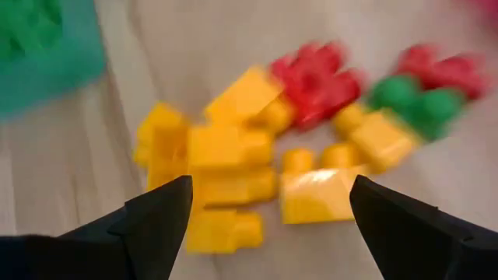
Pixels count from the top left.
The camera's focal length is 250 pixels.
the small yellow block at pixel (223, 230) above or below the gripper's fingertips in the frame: below
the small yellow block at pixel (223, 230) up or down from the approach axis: down
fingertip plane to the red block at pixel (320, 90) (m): 0.12
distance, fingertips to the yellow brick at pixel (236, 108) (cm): 12
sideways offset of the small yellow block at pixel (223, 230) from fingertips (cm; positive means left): +3
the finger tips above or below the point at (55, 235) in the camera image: above
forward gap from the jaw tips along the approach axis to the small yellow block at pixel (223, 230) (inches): 2
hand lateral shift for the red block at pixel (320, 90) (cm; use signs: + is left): -5
